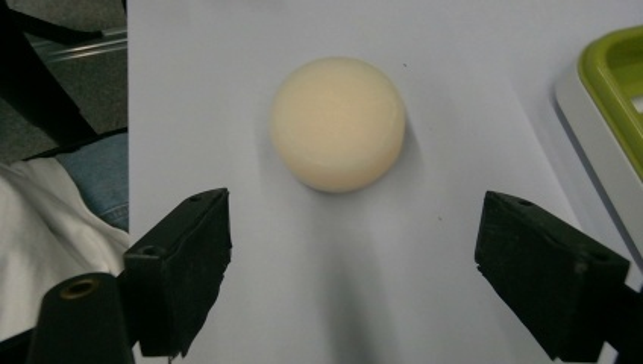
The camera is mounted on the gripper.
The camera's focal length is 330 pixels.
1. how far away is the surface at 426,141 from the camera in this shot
Roughly 0.183 meters.
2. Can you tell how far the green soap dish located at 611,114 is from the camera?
Roughly 0.148 meters.
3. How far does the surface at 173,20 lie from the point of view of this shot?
Roughly 0.227 meters.
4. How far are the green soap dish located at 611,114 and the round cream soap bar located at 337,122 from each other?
Roughly 0.124 meters.
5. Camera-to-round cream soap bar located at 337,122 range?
Roughly 0.148 meters.
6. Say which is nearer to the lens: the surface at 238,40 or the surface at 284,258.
The surface at 284,258.
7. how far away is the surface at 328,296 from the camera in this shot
Roughly 0.158 meters.
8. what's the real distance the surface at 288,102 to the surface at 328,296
Roughly 0.094 meters.
